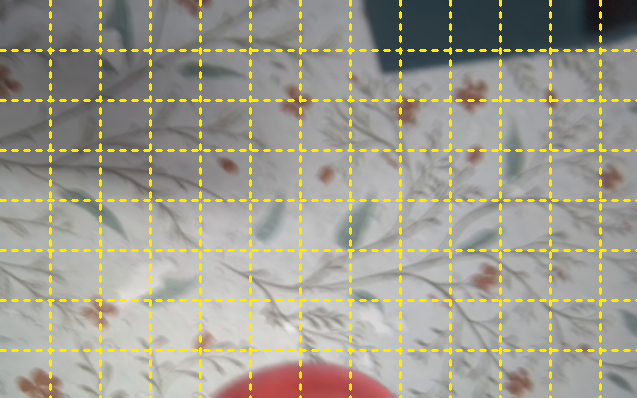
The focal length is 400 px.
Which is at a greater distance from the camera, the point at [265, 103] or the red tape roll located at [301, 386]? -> point at [265, 103]
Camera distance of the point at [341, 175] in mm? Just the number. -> 208
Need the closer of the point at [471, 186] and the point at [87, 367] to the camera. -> point at [87, 367]
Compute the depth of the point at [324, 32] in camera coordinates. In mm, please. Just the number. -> 195
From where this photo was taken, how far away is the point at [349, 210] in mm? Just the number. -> 212
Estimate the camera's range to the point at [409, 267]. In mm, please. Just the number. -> 230
